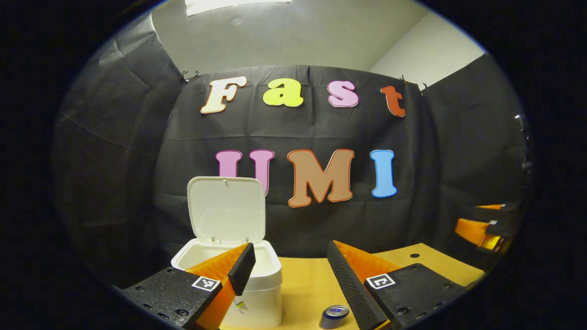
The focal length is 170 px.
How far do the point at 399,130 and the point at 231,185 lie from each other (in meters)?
0.91

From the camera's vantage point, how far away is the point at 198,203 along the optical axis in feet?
1.05

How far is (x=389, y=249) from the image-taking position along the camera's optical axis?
66.3cm

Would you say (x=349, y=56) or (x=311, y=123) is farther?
(x=349, y=56)

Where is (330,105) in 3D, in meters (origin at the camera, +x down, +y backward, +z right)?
(-0.369, -0.798, 0.203)

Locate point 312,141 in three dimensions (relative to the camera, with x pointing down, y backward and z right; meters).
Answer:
(-0.131, -0.766, 0.093)

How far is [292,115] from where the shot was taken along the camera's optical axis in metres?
0.80

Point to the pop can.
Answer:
(334, 317)

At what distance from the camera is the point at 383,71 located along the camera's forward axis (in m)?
1.31

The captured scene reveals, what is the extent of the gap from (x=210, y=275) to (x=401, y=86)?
130.5cm

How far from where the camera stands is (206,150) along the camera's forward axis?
2.510ft

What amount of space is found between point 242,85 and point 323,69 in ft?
1.73

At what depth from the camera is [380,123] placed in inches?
30.02

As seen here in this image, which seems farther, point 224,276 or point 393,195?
point 393,195

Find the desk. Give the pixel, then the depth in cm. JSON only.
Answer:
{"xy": [305, 281], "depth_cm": 46.0}

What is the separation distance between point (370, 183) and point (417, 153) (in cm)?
37.0

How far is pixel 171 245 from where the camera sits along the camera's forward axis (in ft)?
2.15

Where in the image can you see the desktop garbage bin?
[260, 301]

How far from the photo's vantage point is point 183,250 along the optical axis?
0.818ft

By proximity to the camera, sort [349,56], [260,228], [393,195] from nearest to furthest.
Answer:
1. [260,228]
2. [393,195]
3. [349,56]
